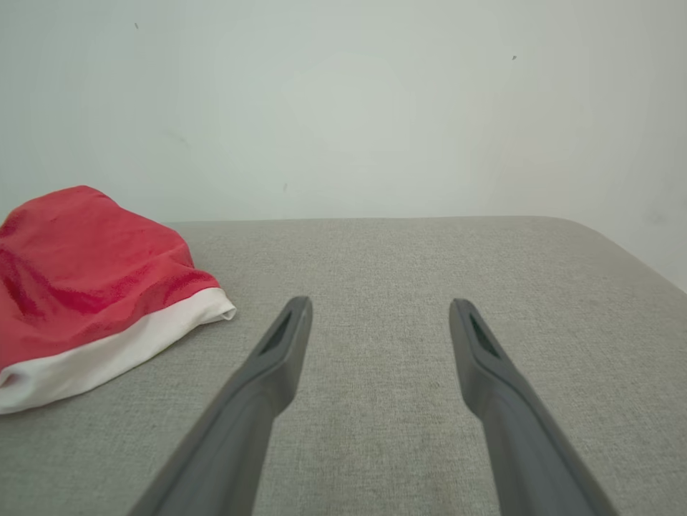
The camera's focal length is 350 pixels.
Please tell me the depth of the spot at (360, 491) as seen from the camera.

around 6.5 inches

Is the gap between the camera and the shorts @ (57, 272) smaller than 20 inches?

yes

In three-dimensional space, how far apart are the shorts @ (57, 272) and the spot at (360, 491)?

around 9.4 inches

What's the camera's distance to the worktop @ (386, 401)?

around 8.0 inches

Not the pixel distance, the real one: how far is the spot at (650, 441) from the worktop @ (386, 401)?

around 5.8 inches

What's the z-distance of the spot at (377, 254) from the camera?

around 13.7 inches

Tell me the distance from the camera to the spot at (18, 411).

around 8.3 inches

